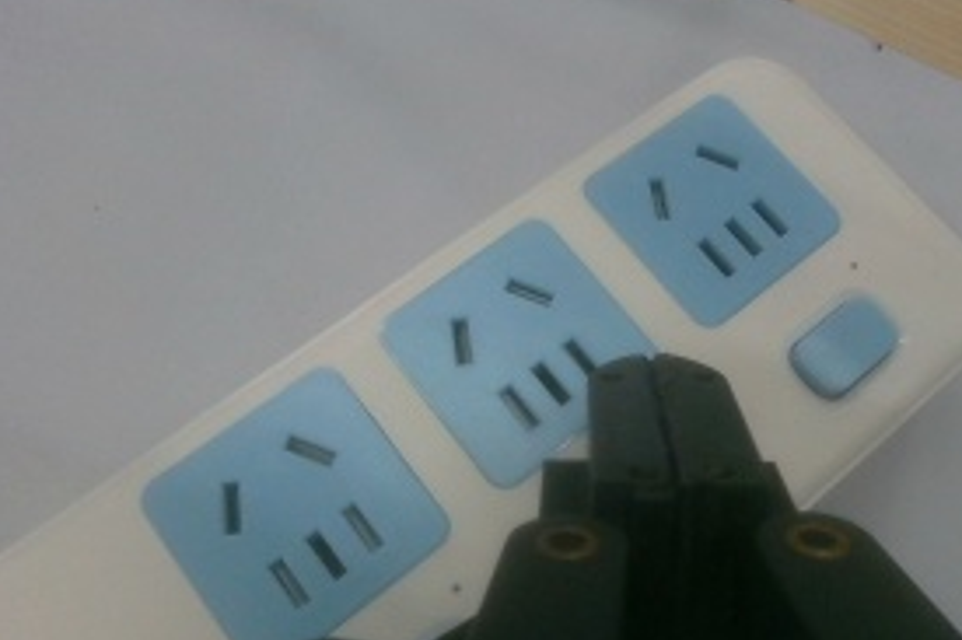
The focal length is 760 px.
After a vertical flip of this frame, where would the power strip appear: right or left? right
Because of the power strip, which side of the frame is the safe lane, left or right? left
